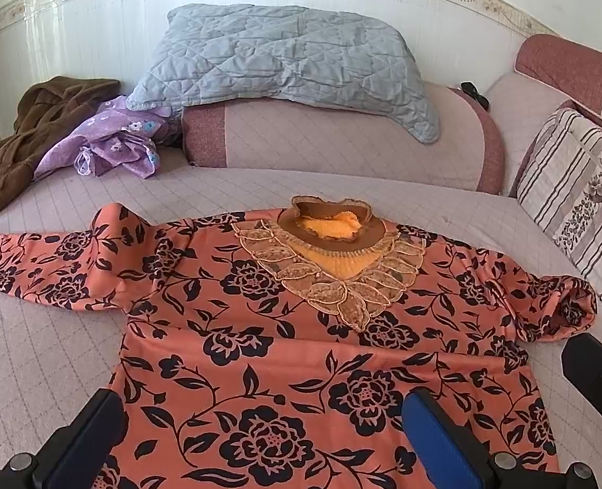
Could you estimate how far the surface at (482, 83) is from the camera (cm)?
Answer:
88.1 cm
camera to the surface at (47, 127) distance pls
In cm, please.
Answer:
57.0 cm
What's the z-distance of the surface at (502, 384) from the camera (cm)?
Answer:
30.1 cm
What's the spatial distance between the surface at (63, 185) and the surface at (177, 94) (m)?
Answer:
0.299 m
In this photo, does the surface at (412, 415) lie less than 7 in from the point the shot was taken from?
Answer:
Yes
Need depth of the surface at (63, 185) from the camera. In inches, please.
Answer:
21.4 in
